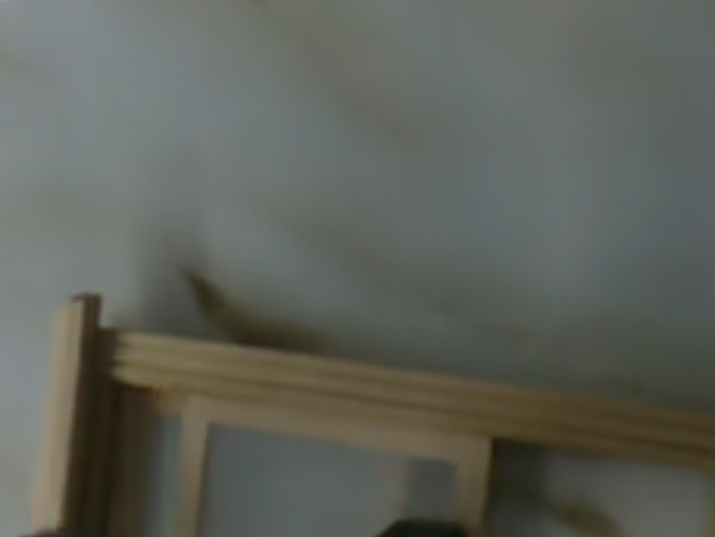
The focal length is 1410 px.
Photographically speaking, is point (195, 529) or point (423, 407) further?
point (195, 529)

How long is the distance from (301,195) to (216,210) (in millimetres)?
18

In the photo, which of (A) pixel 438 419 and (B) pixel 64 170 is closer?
(A) pixel 438 419

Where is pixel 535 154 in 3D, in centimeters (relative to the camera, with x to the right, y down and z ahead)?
(3.3, -2.1, 26.5)

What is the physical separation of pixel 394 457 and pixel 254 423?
1.07 inches

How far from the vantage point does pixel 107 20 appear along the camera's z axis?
0.918 ft

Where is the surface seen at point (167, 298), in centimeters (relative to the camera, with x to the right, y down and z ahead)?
(-3.8, 0.6, 28.2)

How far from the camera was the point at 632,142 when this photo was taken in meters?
0.261

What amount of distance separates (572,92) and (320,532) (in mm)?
96

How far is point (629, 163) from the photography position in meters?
0.262

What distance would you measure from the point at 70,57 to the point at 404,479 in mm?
107

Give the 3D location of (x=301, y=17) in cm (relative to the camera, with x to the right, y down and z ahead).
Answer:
(-1.1, -4.9, 27.2)

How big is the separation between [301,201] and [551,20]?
59 millimetres

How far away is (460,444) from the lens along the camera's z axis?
269 mm

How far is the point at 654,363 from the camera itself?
26.4cm

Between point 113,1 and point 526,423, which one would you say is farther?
point 113,1

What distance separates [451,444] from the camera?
0.882ft

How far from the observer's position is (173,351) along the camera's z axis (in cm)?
26.6

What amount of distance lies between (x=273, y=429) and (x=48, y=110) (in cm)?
7.9

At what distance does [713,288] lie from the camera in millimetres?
261

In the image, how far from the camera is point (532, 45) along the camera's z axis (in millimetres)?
263
